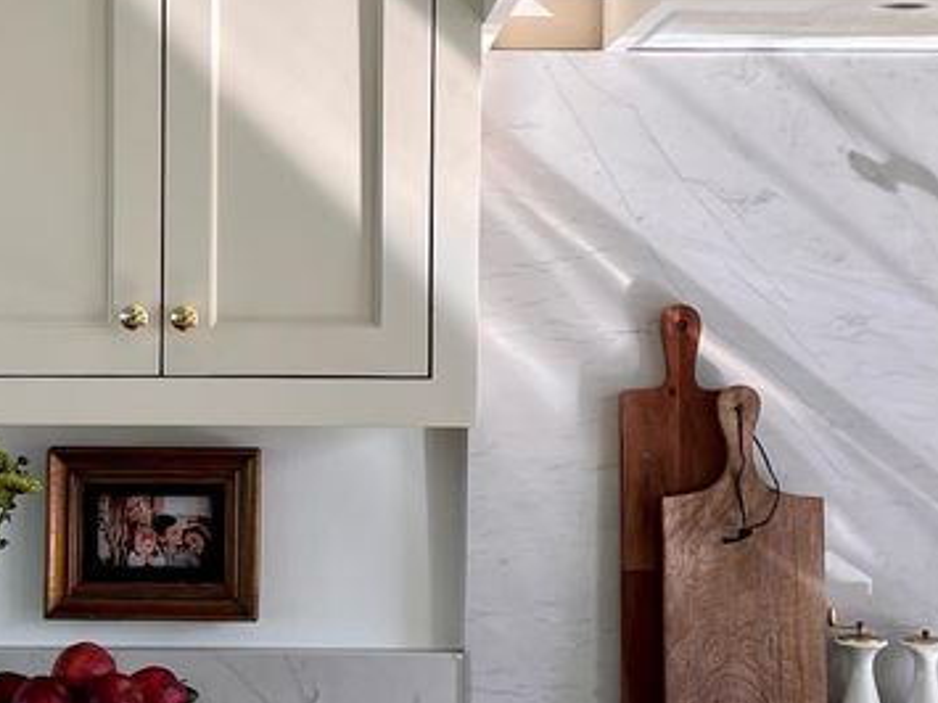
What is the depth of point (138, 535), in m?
2.324
